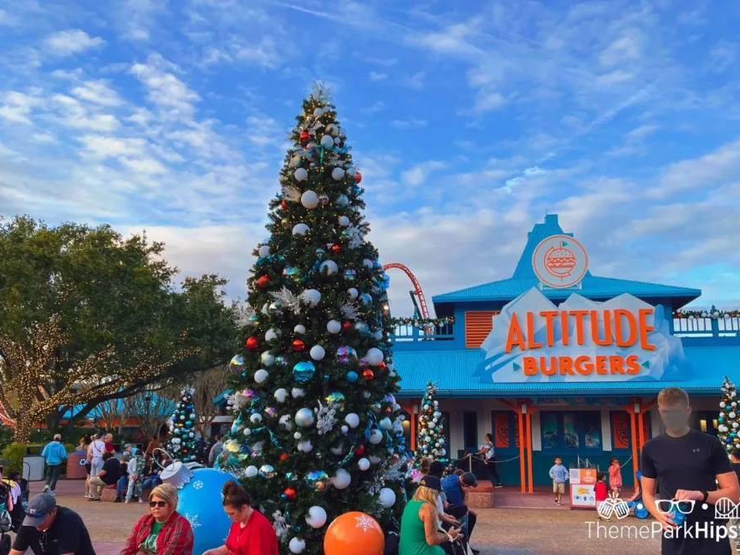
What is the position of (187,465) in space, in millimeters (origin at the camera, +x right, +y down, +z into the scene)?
(-2272, 2339, 7905)

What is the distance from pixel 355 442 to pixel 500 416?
49.7ft

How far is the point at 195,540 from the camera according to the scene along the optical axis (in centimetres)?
676

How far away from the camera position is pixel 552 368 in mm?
18932

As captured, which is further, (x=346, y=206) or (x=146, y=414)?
(x=146, y=414)

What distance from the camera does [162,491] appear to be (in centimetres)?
474

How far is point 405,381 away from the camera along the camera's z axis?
64.3 ft

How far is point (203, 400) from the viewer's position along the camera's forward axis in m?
41.0

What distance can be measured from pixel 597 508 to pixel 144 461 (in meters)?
11.3

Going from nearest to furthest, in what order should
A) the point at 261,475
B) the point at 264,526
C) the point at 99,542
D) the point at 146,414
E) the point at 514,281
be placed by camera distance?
the point at 264,526 < the point at 261,475 < the point at 99,542 < the point at 514,281 < the point at 146,414

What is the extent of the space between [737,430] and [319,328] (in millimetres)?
12931

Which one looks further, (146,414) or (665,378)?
(146,414)

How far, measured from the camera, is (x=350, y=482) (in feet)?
23.3

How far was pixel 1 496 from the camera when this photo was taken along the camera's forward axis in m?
8.90

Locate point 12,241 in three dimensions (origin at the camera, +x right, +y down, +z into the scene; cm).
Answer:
(-1413, -141, 2490)

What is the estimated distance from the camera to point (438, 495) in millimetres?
6786

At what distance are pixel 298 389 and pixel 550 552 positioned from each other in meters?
5.46

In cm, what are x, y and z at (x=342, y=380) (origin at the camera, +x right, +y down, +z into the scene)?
(-31, 117, 722)

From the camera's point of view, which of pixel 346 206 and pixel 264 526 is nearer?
pixel 264 526

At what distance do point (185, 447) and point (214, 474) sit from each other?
36.9ft

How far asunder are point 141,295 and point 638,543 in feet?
67.6

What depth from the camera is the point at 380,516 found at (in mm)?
7010

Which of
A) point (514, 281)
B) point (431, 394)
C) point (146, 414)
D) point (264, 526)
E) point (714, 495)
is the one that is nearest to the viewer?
point (714, 495)
